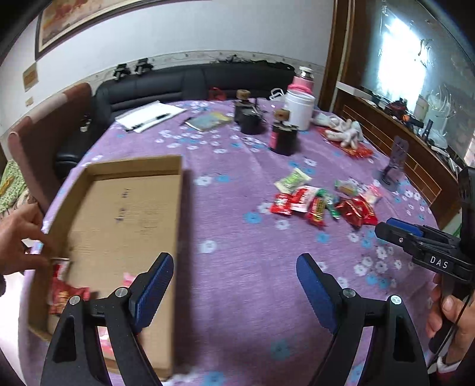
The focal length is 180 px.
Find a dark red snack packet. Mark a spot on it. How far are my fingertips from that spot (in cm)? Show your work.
Where the fingertips would meet: pixel (234, 252), depth ~ 13.1 cm
Dark red snack packet: pixel (281, 207), depth ~ 25.5 cm
Forward = object depth - fingertip depth = 25.5 - 13.1 = 12.4 cm
Right of the fingertips ~ 6.7 cm
Down from the fingertips ~ -3.1 cm
Total distance = sqrt(forward**2 + right**2 + down**2) = sqrt(12.4**2 + 6.7**2 + (-3.1)**2) = 14.4 cm
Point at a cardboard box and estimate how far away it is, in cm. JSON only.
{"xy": [118, 216], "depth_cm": 22.9}
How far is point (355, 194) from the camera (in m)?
0.283
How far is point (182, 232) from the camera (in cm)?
22.7
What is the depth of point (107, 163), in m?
0.262
